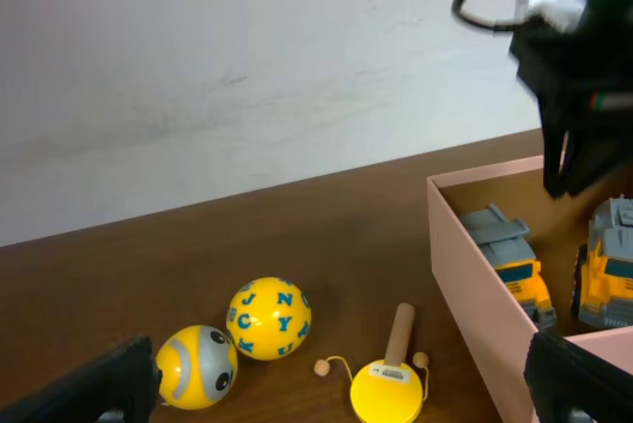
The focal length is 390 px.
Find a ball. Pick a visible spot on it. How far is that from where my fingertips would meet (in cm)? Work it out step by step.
Where the fingertips would meet: pixel (342, 354), depth: about 9.5 cm
Ball: pixel (268, 312), depth: about 28.2 cm
Ahead = object depth - fingertip depth = 28.2 - 9.5 = 18.7 cm
Right of the fingertips: about -5.5 cm
Down from the fingertips: about 3.5 cm
Total distance = sqrt(ahead^2 + right^2 + down^2) = sqrt(18.7^2 + (-5.5)^2 + 3.5^2) = 19.8 cm
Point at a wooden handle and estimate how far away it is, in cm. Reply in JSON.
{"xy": [405, 315], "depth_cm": 31.4}
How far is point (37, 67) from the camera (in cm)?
48.4
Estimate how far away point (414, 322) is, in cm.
32.8
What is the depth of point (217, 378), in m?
0.262
